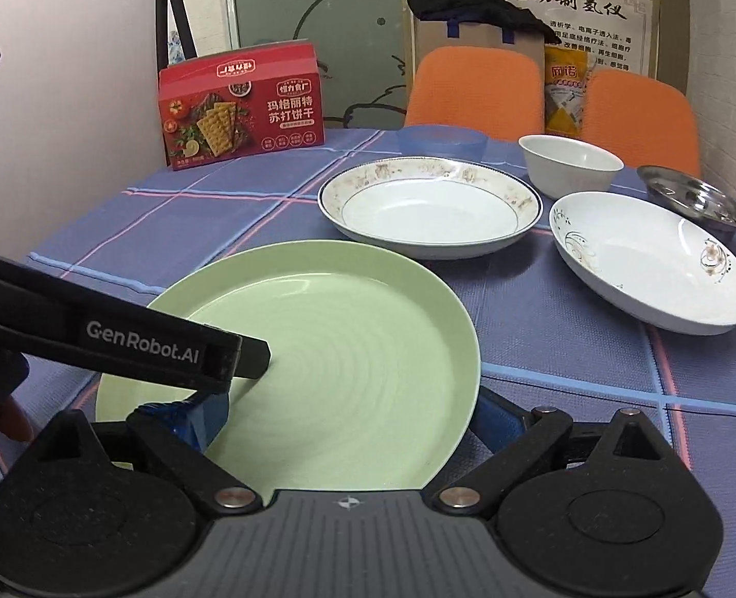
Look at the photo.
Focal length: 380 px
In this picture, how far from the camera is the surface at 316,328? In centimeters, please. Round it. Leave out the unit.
17
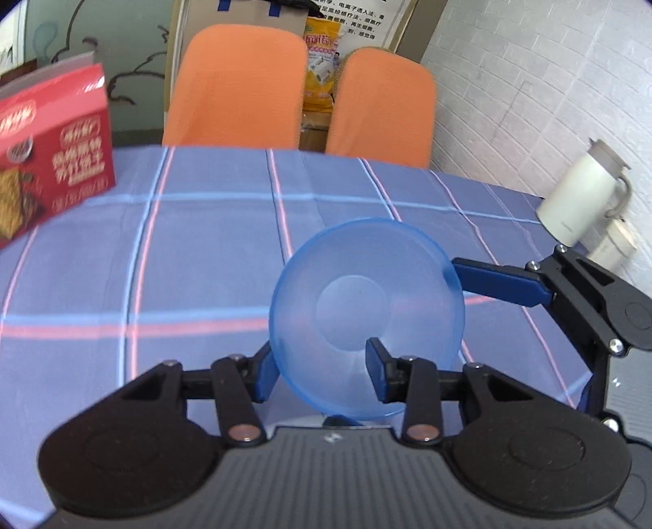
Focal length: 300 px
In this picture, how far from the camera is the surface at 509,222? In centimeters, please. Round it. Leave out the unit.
52
